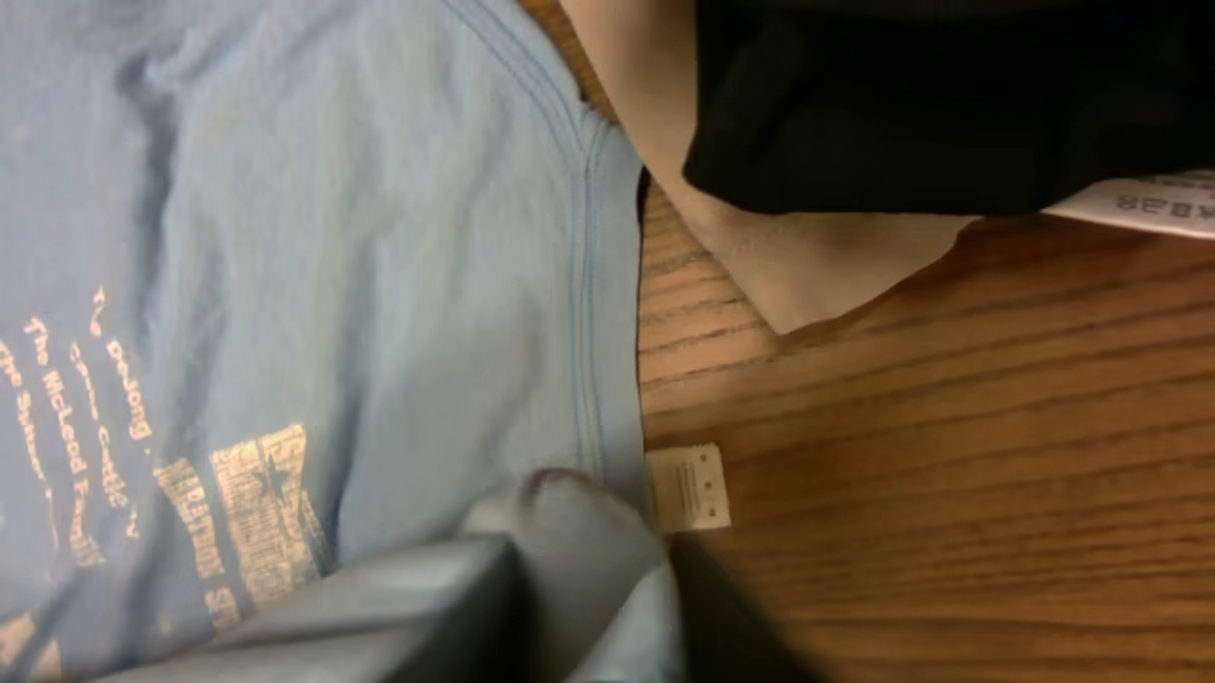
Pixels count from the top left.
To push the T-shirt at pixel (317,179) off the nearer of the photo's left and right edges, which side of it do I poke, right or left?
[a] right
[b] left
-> a
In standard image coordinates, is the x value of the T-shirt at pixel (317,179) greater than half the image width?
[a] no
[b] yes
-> a
